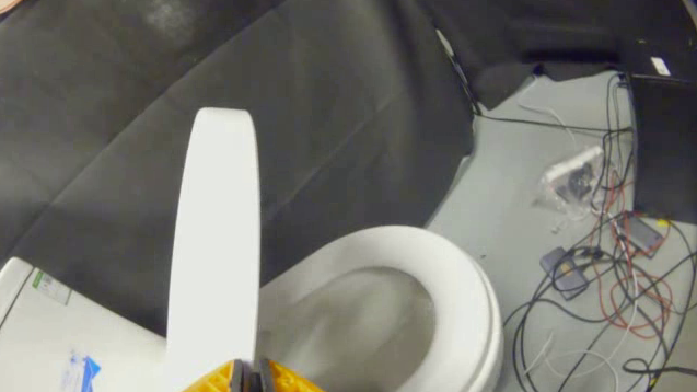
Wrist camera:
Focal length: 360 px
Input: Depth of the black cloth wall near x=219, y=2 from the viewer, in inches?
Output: roughly 23.0 inches
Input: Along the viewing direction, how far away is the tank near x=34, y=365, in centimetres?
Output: roughly 23.6 centimetres
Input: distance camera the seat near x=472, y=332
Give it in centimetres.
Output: roughly 28.2 centimetres
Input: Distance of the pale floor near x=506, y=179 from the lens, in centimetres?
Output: roughly 89.4 centimetres
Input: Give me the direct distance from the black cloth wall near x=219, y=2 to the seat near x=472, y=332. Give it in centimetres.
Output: roughly 73.3 centimetres
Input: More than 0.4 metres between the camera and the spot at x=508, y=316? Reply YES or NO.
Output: YES
